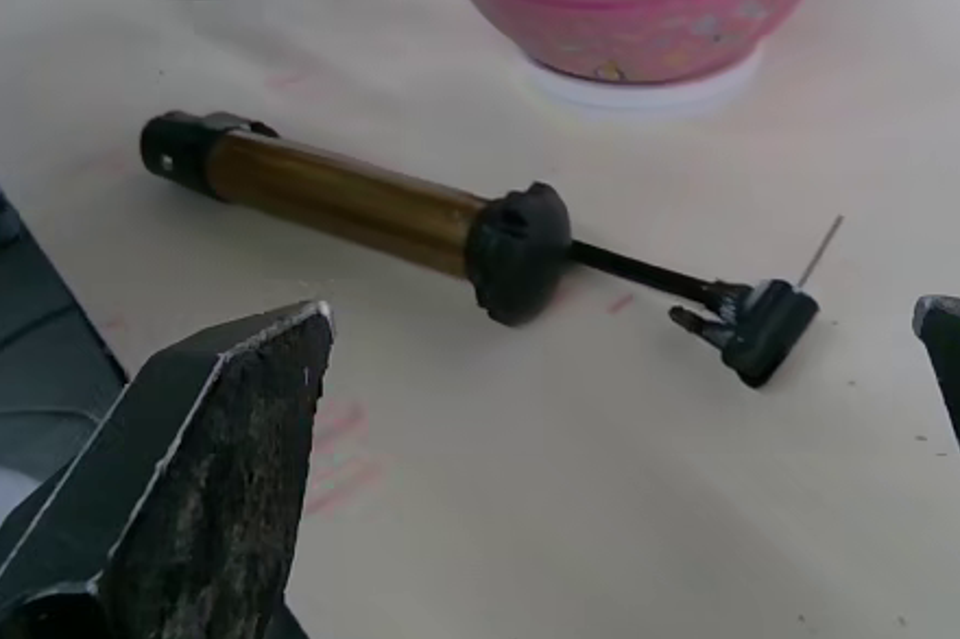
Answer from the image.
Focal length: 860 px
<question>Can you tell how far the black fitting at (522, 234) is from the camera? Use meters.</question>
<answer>It's roughly 0.252 meters from the lens.</answer>
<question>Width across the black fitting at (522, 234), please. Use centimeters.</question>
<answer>About 3.3 centimeters.</answer>
